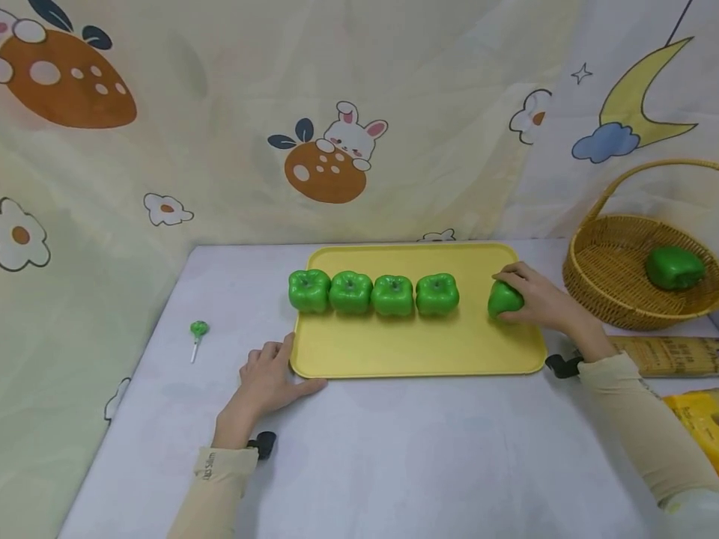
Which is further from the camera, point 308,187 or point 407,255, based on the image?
point 407,255

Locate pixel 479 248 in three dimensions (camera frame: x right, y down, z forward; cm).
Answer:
(25.4, -5.0, 71.7)

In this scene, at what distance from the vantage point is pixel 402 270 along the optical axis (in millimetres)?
680

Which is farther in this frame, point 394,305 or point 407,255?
point 407,255

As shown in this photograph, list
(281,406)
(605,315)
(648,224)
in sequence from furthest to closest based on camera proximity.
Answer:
(648,224)
(605,315)
(281,406)

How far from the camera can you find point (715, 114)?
1.525 ft

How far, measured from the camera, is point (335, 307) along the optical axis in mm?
606

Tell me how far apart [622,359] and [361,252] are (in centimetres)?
49.5

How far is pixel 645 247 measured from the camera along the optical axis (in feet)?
2.145

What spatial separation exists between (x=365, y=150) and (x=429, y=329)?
34.4 cm

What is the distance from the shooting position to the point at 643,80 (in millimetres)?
435

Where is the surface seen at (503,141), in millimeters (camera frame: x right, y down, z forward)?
(219, -218, 510)

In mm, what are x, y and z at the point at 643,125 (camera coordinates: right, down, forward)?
(437, -247, 490)

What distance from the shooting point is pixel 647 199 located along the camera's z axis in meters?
0.618

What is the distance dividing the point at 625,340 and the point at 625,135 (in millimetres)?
366

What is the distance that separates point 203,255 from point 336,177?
0.378m

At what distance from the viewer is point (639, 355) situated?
50.0 cm

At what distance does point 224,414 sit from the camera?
47.5 cm

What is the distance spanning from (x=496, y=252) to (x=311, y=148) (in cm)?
42.2

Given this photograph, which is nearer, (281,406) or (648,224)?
(281,406)

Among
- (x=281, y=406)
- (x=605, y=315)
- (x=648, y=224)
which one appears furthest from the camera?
(x=648, y=224)

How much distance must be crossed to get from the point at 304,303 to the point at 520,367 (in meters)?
0.374

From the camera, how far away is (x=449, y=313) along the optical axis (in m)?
0.617
